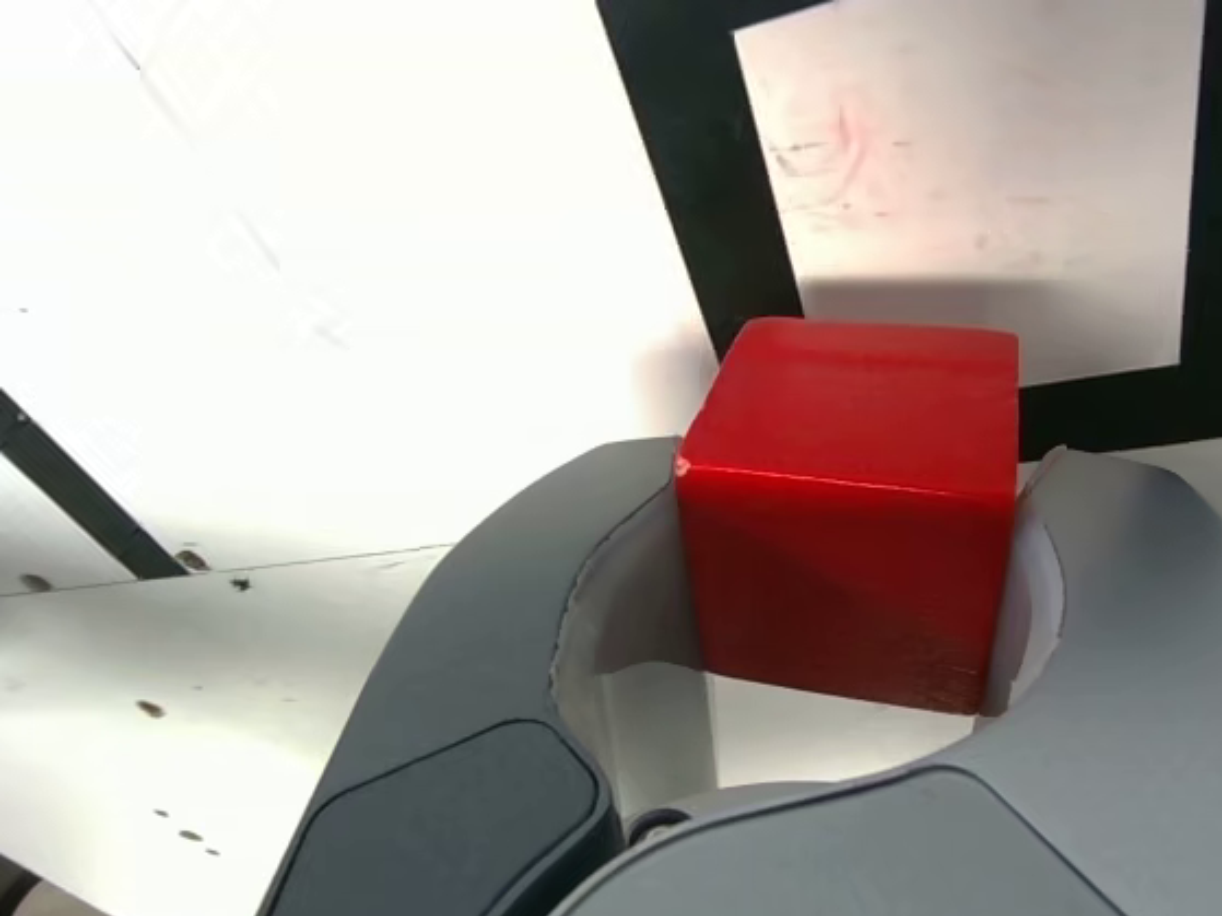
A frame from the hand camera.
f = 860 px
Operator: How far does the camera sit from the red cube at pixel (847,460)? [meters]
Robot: 0.101
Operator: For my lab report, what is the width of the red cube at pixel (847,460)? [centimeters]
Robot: 3.9
